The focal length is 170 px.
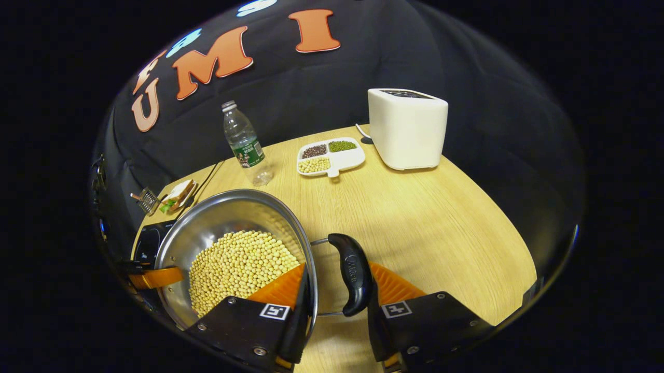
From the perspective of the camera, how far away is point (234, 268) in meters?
0.183

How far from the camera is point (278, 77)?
1.473 feet

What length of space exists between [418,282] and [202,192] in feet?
1.909

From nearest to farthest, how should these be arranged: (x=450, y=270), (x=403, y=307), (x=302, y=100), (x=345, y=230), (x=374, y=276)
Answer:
(x=403, y=307) → (x=374, y=276) → (x=450, y=270) → (x=345, y=230) → (x=302, y=100)

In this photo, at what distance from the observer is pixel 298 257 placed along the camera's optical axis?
7.21 inches

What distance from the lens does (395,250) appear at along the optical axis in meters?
0.194

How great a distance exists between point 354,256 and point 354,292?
0.114 feet

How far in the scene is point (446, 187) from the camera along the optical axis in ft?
0.847

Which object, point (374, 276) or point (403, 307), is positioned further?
point (374, 276)

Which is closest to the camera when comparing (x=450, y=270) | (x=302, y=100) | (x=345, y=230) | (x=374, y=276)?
(x=374, y=276)

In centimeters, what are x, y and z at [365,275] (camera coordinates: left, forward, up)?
(-2.4, 10.6, -7.1)

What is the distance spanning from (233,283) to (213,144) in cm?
66.8

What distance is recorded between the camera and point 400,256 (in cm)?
18.5

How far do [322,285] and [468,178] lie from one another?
34.5 centimetres

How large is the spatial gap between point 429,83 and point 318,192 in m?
0.700

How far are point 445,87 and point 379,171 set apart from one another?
63.6 cm

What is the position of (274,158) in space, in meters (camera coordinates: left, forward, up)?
(0.175, 0.468, 0.109)

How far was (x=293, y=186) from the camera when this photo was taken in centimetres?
34.3

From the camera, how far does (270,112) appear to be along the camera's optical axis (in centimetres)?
54.4

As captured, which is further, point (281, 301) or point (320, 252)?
point (320, 252)

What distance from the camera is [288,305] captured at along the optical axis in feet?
0.239

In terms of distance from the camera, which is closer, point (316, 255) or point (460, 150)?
point (316, 255)

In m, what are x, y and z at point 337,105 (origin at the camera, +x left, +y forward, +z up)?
(-0.016, 0.569, 0.374)
